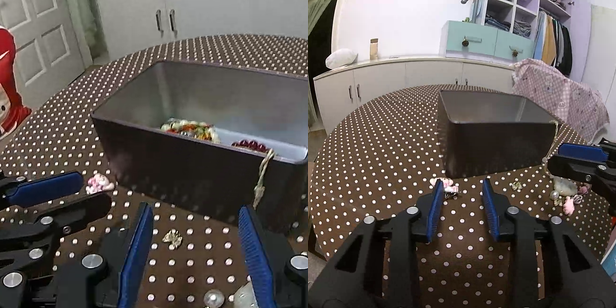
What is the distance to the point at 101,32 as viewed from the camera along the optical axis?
234.3cm

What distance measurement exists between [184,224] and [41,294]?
0.411ft

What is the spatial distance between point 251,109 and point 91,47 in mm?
2405

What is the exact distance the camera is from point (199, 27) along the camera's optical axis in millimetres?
989

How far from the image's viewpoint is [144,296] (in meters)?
0.148

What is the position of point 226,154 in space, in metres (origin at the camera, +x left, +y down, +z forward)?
(-0.036, 0.000, 0.133)

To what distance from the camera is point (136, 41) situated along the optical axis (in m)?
1.207

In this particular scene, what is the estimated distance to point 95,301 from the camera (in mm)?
65

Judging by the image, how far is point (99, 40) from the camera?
2.376 meters

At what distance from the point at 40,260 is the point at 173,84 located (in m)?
0.185

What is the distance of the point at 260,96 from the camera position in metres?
0.198

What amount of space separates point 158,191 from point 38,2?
6.769ft

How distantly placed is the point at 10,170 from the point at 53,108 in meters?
0.115

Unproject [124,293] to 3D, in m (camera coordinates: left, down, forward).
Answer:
(0.009, 0.038, 0.069)

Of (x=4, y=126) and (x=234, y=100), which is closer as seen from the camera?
(x=234, y=100)

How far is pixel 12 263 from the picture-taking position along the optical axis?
0.331ft

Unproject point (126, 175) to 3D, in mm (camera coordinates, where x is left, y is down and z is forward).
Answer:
(21, 16, 205)

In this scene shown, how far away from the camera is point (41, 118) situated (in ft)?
1.099

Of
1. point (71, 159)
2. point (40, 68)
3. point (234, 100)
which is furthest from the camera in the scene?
point (40, 68)

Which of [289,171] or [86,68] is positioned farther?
[86,68]

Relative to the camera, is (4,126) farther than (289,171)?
Yes

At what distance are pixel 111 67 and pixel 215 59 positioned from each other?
0.164 meters

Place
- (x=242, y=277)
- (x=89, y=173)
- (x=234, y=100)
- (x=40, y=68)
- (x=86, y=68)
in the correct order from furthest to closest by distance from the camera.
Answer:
(x=86, y=68) > (x=40, y=68) > (x=89, y=173) > (x=234, y=100) > (x=242, y=277)
